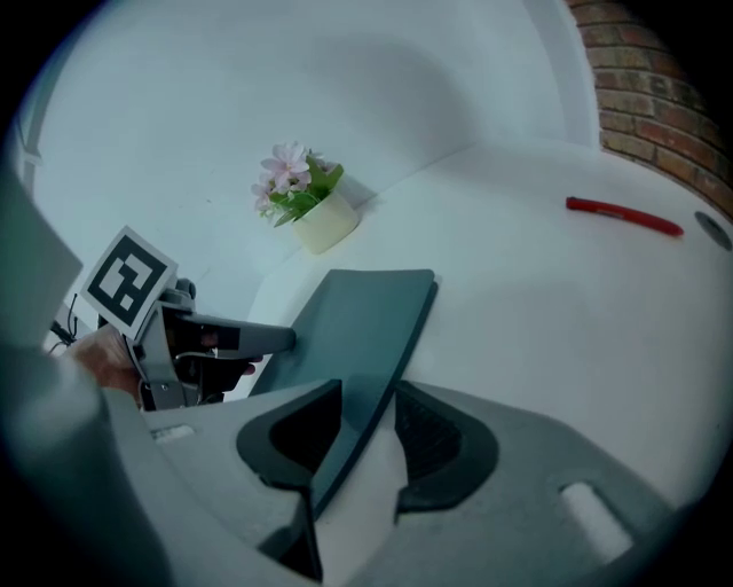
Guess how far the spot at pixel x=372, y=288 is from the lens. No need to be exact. It's about 16 cm away.
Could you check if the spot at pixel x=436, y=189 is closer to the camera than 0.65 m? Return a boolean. True
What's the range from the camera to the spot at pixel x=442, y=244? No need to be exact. It's roughly 18 cm from the lens.
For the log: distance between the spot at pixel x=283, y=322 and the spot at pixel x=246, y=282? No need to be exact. roughly 35 cm
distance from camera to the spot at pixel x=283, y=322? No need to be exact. I'd estimate 25 cm.
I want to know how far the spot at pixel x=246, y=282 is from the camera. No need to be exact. The depth is 48 cm.
